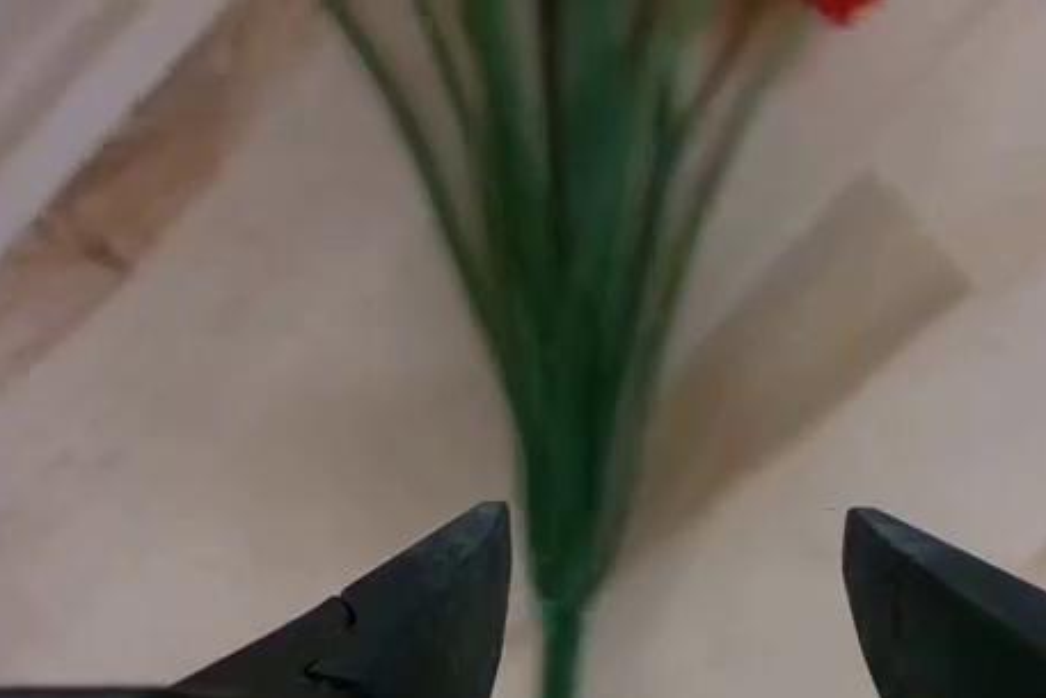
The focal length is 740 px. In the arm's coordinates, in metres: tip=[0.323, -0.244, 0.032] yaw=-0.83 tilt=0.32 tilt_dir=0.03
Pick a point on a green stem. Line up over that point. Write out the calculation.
Green stem: pixel (555, 536)
Spot straight below the gripper: (642, 502)
Error right in the image: about -0.017 m
Error up in the image: about -0.005 m
Image right, in the arm's axes = (cos(yaw), sin(yaw)) = (cos(-0.83), sin(-0.83)) = (0.675, -0.738)
Image up, in the arm's axes = (-sin(yaw), cos(yaw)) = (0.738, 0.675)
Move = error right * image right + error up * image up = -0.017 * (0.675, -0.738) + (-0.005) * (0.738, 0.675) = (-0.015, 0.009) m
New position = tip + move = (0.323, -0.244) + (-0.015, 0.009) = (0.308, -0.235) m
Length of the move = sqrt((-0.015)^2 + 0.009^2) = 0.017 m
Lined up before the move (within 0.02 m)? 0.017 < 0.02, so yes
